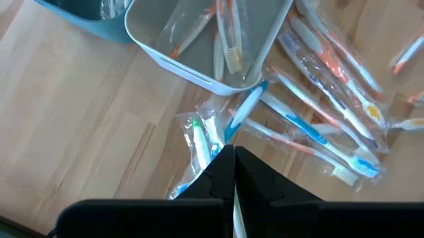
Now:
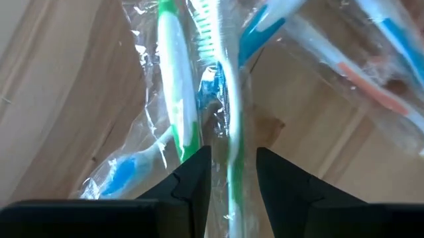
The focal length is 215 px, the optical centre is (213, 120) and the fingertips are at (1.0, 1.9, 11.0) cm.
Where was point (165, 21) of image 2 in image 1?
[196, 129]
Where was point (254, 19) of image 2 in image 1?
[229, 124]
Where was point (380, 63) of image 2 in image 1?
[291, 132]
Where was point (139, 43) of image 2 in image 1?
[187, 138]
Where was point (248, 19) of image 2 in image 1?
[229, 124]
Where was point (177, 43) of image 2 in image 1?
[201, 137]
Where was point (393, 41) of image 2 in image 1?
[293, 122]
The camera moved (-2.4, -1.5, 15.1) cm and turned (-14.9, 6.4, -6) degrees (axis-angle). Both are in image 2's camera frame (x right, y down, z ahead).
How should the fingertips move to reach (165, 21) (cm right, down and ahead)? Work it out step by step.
Match in image 1: (196, 129)
Lens distortion: small
Corrected for the turn = (196, 129) rotated by (14.9, -6.4, 6) degrees = (173, 69)
Disparity in y = 69 - 21 = 48 px
Pixels from centre = 69 - 120 = -51 px
Depth = (focal length * move down - pixels from centre * move ahead) / disparity = (215 * (-1.5) - (-51) * 15.1) / 48 = (-322.5 - (-770.1)) / 48 = 447.6 / 48 = 9.3 cm
Right of the camera = (x - centre x) * depth / focal length = (165 - 213) * 9.3 / 215 = -2.1 cm
Down from the camera = (y - centre y) * depth / focal length = (21 - 120) * 9.3 / 215 = -4.3 cm
From the fingertips = (right, down, depth) - fingertips = (-2.1, -4.3, 9.3) - (1.0, 1.9, 11.0) = (-3.1, -6.2, -1.7) cm
If I closed now, would that point be between the fingertips? no
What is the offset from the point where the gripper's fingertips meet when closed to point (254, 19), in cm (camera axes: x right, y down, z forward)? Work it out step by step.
Match in image 1: (229, 124)
Lens distortion: small
Corrected for the turn = (229, 124) rotated by (14.9, -6.4, 6) degrees = (207, 68)
Disparity in y = 68 - 19 = 49 px
Pixels from centre = 68 - 120 = -52 px
Depth = (focal length * move down - pixels from centre * move ahead) / disparity = (215 * (-1.5) - (-52) * 15.1) / 49 = (-322.5 - (-785.2)) / 49 = 462.7 / 49 = 9.4 cm
Right of the camera = (x - centre x) * depth / focal length = (254 - 213) * 9.4 / 215 = 1.8 cm
Down from the camera = (y - centre y) * depth / focal length = (19 - 120) * 9.4 / 215 = -4.4 cm
From the fingertips = (right, down, depth) - fingertips = (1.8, -4.4, 9.4) - (1.0, 1.9, 11.0) = (0.8, -6.3, -1.6) cm
If I closed now, would that point be between the fingertips? no
